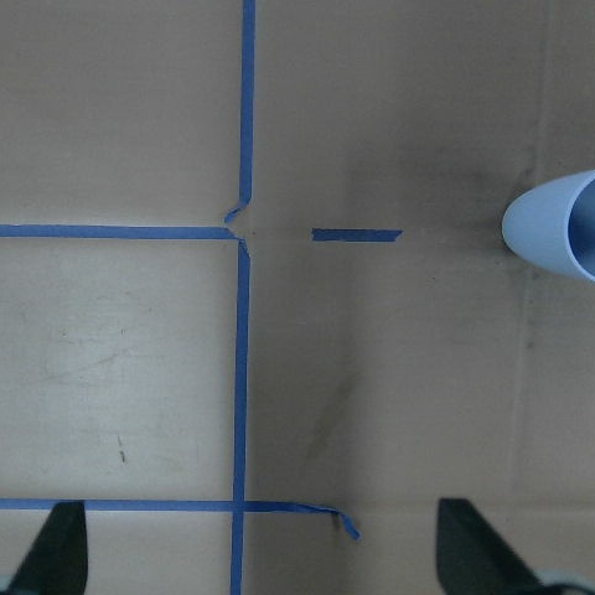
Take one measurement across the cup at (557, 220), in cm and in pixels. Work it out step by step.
Real size ≈ 6.7 cm
Edge pixels: (557, 179), (557, 273)
Size in pixels = 273 - 179 = 94 px
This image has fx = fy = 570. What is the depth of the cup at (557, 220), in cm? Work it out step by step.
Distance = focal length * real size / size in pixels = 570 * 6.7 / 94 = 40.6 cm
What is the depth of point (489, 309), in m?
0.480
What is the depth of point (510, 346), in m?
0.484
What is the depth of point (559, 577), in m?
0.512
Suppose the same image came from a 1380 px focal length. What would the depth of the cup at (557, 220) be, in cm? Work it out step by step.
Distance = focal length * real size / size in pixels = 1380 * 6.7 / 94 = 98.4 cm
